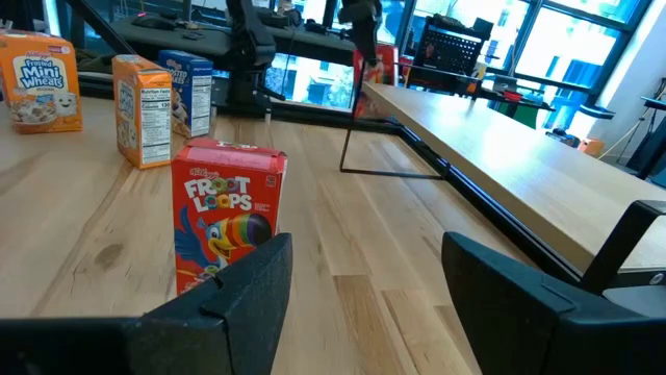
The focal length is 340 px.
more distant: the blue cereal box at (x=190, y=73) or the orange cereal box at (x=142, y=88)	The blue cereal box.
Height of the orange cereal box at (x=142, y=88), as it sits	126 mm.
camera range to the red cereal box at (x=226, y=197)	234 mm.
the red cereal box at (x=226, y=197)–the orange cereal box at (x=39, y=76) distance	397 mm.
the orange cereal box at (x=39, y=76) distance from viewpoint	431 mm.
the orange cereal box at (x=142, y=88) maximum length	135 mm.
